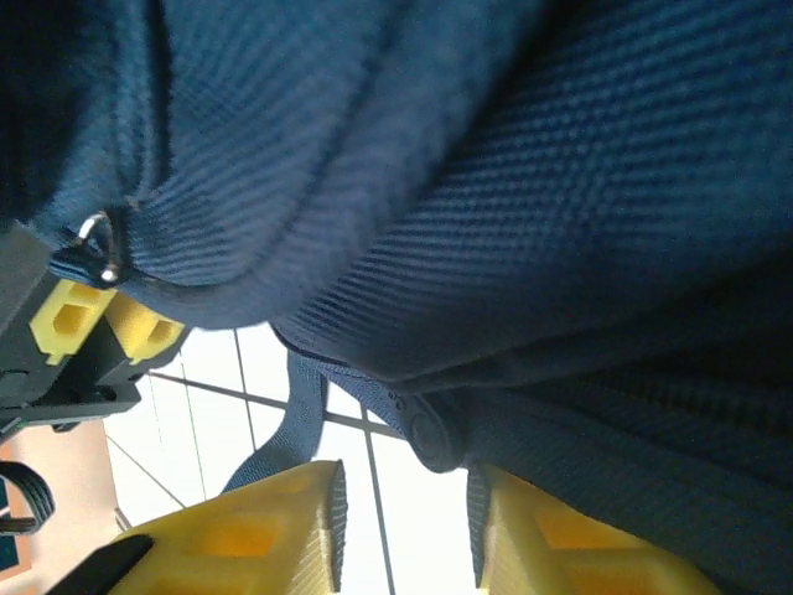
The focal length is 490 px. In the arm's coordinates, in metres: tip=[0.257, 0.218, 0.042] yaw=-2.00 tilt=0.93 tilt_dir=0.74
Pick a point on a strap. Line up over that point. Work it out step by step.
Strap: pixel (293, 445)
Going straight down, the gripper lands at: (510, 439)
Offset right in the picture ≈ -0.106 m
Offset up in the picture ≈ -0.036 m
Picture right, in the arm's axes = (cos(yaw), sin(yaw)) = (cos(-2.00), sin(-2.00)) = (-0.416, -0.909)
Picture up, in the arm's axes = (-sin(yaw), cos(yaw)) = (0.909, -0.416)
Move = offset right × picture right + offset up × picture up = -0.106 × (-0.416, -0.909) + (-0.036) × (0.909, -0.416) = (0.011, 0.111) m
Target = tip + move = (0.257, 0.218) + (0.011, 0.111) = (0.268, 0.329) m
Length of the move = √(0.011² + 0.111²) = 0.112 m
Already lined up (within 0.02 m)? 0.112 ≥ 0.02, so no
